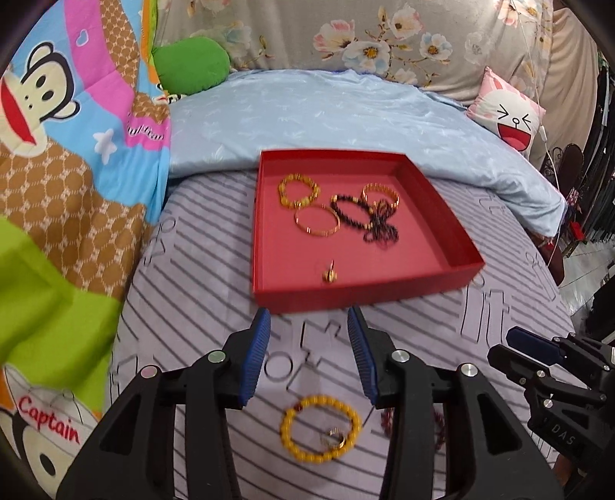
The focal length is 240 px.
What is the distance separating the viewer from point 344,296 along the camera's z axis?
20.2 cm

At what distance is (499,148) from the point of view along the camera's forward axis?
582 mm

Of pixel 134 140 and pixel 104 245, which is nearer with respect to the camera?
pixel 104 245

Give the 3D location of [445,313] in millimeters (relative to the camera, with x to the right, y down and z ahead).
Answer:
(151, 69, 221)

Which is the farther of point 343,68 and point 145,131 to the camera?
point 343,68

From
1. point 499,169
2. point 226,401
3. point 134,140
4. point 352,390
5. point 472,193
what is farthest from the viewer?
point 499,169

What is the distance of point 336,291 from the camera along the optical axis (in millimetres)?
191

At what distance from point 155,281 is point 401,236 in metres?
0.31

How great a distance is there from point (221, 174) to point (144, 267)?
20.0 centimetres

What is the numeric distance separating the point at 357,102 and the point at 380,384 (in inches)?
27.83

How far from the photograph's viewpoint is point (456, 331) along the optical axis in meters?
0.21

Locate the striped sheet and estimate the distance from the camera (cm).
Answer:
(200, 270), 24.2 cm

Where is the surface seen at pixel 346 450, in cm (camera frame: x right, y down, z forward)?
(3.2, 16.1, 13.8)

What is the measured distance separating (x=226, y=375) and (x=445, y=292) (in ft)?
0.83

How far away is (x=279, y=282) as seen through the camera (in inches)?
9.41

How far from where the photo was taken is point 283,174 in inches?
14.08

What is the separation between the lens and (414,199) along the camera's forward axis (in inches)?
13.26

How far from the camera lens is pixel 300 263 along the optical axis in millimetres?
256
